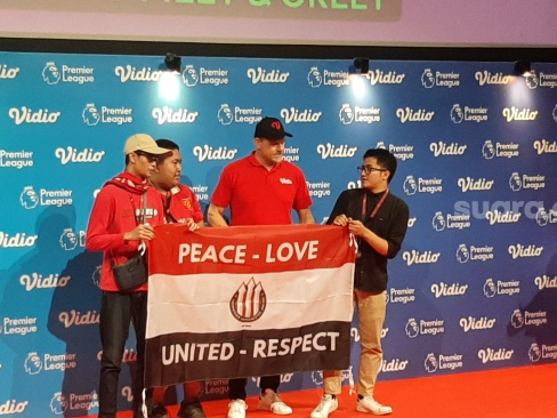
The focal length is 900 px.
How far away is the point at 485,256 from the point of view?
6.75 meters

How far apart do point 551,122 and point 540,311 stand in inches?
56.5

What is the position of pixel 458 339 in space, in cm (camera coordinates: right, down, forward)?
(132, 96, 667)

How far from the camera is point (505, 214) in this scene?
679cm

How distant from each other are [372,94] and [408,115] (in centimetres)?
32

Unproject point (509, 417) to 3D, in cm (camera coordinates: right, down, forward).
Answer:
(140, 127, 550)

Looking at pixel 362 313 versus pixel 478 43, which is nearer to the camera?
pixel 362 313

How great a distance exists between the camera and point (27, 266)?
221 inches

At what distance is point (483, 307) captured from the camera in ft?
22.1

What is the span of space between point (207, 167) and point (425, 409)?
2110 mm

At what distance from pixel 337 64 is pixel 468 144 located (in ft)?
3.89

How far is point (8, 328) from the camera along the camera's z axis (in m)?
5.57

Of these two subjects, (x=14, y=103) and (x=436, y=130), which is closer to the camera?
(x=14, y=103)

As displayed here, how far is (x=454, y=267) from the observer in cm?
666

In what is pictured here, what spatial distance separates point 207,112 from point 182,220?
1.07 meters

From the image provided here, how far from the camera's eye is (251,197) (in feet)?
18.1

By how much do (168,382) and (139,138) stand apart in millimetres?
1378

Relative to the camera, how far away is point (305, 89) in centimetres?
626

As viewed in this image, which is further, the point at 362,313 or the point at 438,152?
the point at 438,152

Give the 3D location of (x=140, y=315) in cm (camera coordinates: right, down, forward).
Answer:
(-78, 61, 511)

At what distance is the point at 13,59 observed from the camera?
5.56 metres
